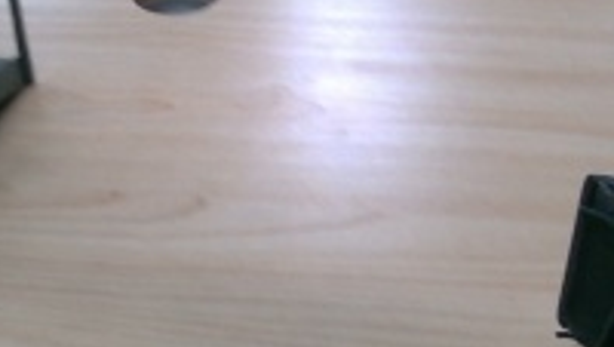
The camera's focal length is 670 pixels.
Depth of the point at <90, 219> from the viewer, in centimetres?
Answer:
Maybe 24.1 centimetres.
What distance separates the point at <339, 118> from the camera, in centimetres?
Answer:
29.8 centimetres, roughly.
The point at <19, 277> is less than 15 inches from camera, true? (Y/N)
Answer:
Y
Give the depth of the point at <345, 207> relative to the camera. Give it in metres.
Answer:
The point at <345, 207> sits about 0.259 metres away.
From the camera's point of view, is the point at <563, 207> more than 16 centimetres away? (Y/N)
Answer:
Y
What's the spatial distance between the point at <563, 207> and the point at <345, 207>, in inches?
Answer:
Approximately 3.2 inches.
